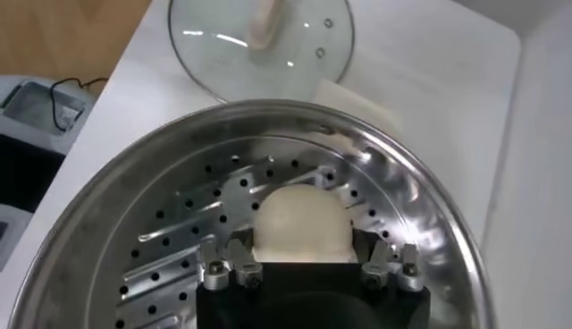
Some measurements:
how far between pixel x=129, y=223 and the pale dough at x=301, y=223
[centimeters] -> Straight line: 14.1 centimetres.
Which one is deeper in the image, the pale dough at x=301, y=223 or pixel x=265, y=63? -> It would be pixel x=265, y=63.
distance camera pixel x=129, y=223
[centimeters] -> Approximately 23.7 centimetres.
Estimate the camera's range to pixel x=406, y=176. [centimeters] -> Around 22.0 centimetres.
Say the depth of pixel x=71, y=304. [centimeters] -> The camera is 20.2 centimetres from pixel x=71, y=304.
